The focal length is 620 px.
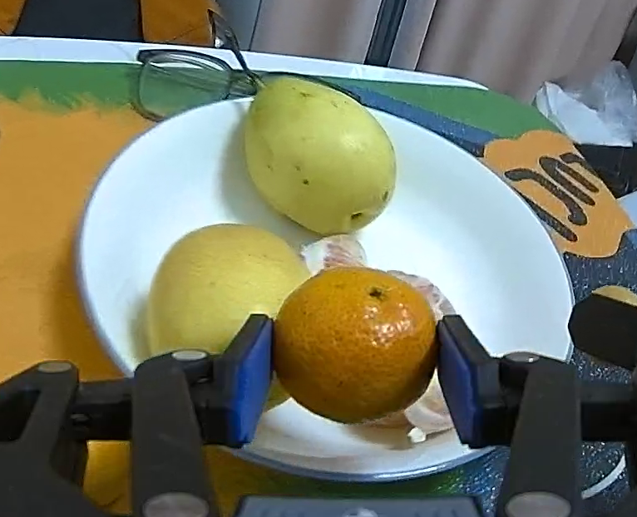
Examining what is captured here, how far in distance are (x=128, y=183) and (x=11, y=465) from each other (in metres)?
0.199

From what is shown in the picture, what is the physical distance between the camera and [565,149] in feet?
1.364

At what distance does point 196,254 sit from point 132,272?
5.3 centimetres

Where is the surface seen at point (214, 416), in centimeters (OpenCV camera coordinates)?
(-1.8, 2.8, 10.7)

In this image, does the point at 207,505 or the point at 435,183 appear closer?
the point at 207,505

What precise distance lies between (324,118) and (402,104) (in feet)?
0.538

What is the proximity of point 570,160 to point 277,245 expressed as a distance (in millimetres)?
289

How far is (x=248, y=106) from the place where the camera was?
305 millimetres

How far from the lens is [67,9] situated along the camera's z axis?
0.539 metres

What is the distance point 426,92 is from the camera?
1.415ft

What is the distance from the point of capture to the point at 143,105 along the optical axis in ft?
1.131

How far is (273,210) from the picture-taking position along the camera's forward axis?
11.58 inches

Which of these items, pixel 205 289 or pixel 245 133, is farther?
pixel 245 133

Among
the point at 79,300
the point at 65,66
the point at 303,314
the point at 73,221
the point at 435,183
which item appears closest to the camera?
the point at 303,314

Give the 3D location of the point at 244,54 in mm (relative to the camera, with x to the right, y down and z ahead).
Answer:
(-53, -142, 416)

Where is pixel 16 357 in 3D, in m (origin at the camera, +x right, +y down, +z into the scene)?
(-0.120, 0.042, 0.224)

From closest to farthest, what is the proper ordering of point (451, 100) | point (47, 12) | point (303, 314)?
point (303, 314)
point (451, 100)
point (47, 12)

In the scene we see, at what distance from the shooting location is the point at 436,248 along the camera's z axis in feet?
0.982

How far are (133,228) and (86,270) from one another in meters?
0.040

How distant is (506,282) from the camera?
0.276m

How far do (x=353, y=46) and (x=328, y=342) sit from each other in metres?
1.598

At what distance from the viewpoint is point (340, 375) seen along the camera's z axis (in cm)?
13.4

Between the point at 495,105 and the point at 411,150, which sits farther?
the point at 495,105
